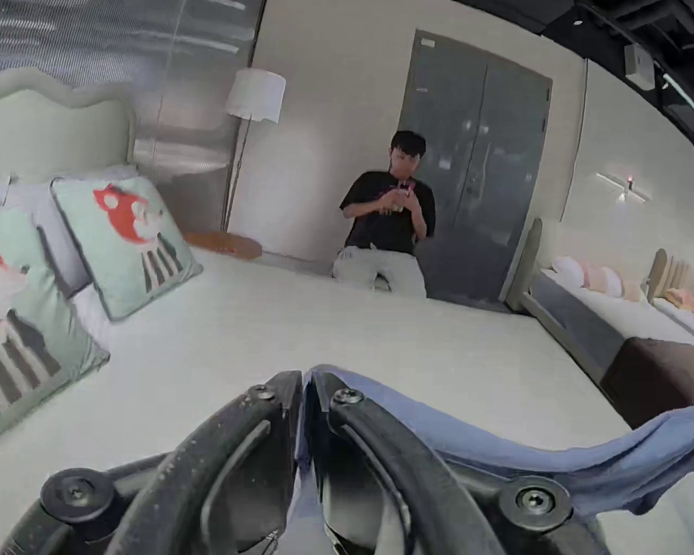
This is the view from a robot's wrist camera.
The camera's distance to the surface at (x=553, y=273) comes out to 8.2 feet.
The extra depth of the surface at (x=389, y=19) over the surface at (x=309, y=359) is 4.4 feet.
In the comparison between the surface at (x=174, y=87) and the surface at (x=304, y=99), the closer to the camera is the surface at (x=174, y=87).
